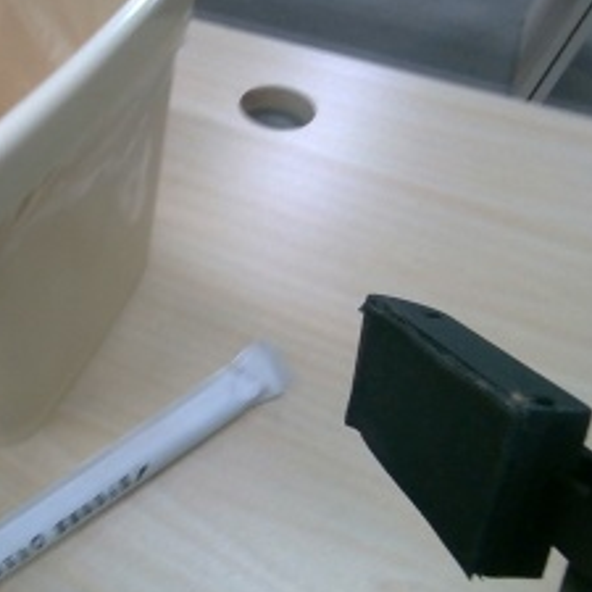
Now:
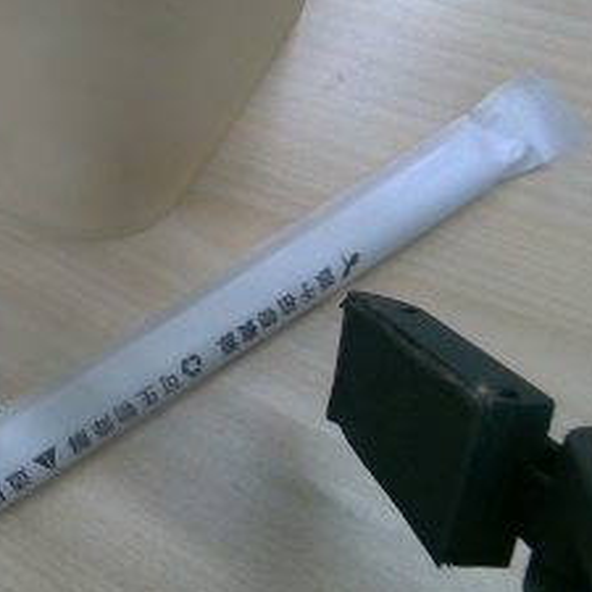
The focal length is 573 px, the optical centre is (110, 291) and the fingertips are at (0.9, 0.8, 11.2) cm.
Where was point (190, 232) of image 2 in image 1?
[52, 443]
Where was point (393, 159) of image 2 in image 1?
[183, 392]
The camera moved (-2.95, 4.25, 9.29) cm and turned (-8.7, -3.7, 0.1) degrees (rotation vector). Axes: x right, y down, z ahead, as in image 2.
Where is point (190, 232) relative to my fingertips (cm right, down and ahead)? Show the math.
Same point in image 1: (52, 443)
Lens distortion: small
Corrected for the turn = (52, 443) rotated by (8.7, 3.7, -0.1) degrees = (91, 352)
Shift in y = 352 - 232 = 120 px
Pixels from centre = 352 - 291 = 61 px
Depth = (focal length * move down - pixels from centre * move ahead) / shift = (573 * 4.25 - 61 * 9.29) / 120 = (2435.25 - 566.69) / 120 = 1868.56 / 120 = 15.6 cm
Right of the camera = (x - centre x) * depth / focal length = (190 - 110) * 15.6 / 573 = 2.2 cm
Down from the camera = (y - centre y) * depth / focal length = (232 - 291) * 15.6 / 573 = -1.6 cm
From the fingertips = (right, down, depth) - fingertips = (2.2, -1.6, 15.6) - (0.9, 0.8, 11.2) = (1.3, -2.4, 4.4) cm
Would closing now pinch that exact spot? no
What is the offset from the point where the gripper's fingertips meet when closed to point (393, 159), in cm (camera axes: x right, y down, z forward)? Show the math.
Same point in image 1: (183, 392)
Lens distortion: small
Corrected for the turn = (183, 392) rotated by (8.7, 3.7, -0.1) degrees = (220, 304)
Shift in x = 220 - 393 = -173 px
Pixels from centre = 220 - 110 = 110 px
Depth = (focal length * move right - pixels from centre * move ahead) / shift = (573 * (-2.95) - 110 * 9.29) / (-173) = (-1690.35 - 1021.9) / (-173) = -2712.25 / (-173) = 15.7 cm
Right of the camera = (x - centre x) * depth / focal length = (393 - 110) * 15.7 / 573 = 7.8 cm
Down from the camera = (y - centre y) * depth / focal length = (159 - 291) * 15.7 / 573 = -3.6 cm
From the fingertips = (right, down, depth) - fingertips = (7.8, -3.6, 15.7) - (0.9, 0.8, 11.2) = (6.9, -4.4, 4.5) cm
Would closing now pinch that exact spot? no
